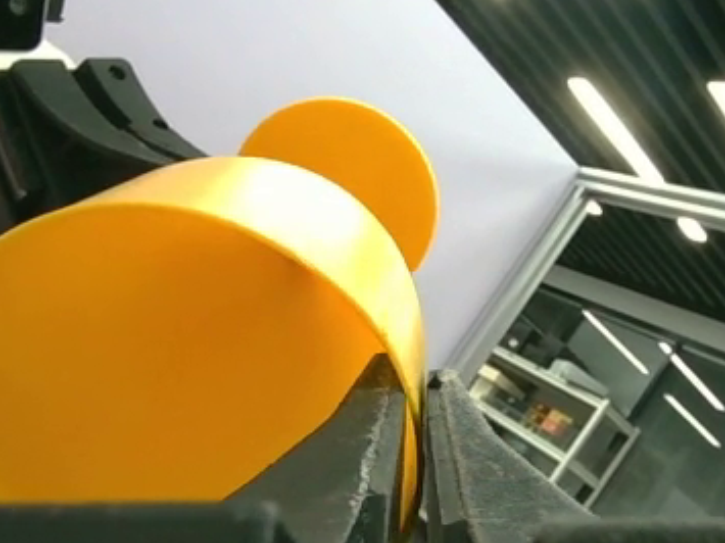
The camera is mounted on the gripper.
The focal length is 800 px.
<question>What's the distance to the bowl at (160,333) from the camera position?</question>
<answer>0.173 meters.</answer>
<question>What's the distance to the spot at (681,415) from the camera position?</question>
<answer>4.486 meters.</answer>
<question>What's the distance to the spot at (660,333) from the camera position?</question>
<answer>4.660 meters.</answer>
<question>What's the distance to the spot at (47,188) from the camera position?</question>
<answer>0.308 meters.</answer>
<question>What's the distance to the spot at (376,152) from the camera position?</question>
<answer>0.271 meters.</answer>
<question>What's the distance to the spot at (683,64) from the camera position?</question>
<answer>2.734 meters.</answer>
